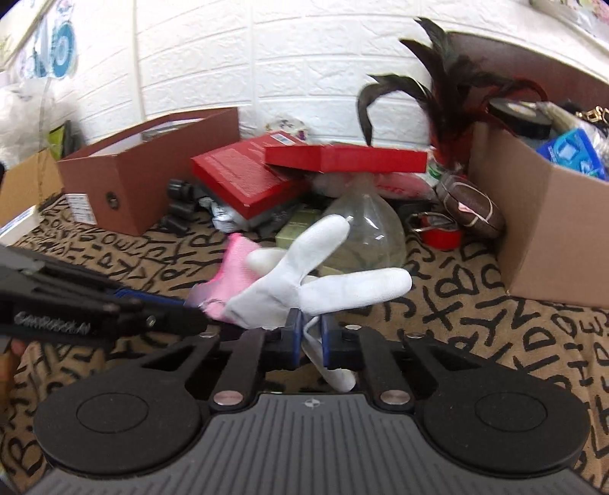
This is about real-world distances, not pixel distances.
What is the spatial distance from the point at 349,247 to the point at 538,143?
22.2 cm

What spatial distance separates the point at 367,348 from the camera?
80 mm

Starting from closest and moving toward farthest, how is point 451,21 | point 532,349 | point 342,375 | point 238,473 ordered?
point 238,473
point 342,375
point 532,349
point 451,21

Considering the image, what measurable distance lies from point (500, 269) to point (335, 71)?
0.403 m

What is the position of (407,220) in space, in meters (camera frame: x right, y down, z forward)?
(0.098, -0.028, 0.282)

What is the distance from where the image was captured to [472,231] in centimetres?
22.0

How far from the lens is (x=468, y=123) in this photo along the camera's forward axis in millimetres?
261

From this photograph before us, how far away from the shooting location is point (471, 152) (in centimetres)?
30.9

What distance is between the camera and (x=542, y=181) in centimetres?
15.0

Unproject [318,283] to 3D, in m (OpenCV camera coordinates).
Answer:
(0.003, 0.018, 0.135)

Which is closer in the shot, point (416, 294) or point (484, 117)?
point (416, 294)

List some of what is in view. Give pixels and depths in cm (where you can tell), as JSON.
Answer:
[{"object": "dark feather duster", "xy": [445, 88], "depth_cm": 24.4}, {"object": "clear plastic bottle", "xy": [365, 229]}, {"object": "red tape roll", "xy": [442, 232], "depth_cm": 25.8}, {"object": "white glove", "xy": [305, 282], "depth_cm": 14.0}, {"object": "open cardboard box", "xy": [552, 229], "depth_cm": 15.6}]

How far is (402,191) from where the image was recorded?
10.97 inches

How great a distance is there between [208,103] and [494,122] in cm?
52.9

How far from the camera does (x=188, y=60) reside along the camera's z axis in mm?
470

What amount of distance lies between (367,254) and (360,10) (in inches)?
16.36

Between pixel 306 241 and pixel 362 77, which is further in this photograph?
pixel 362 77

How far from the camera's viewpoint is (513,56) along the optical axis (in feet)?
0.952
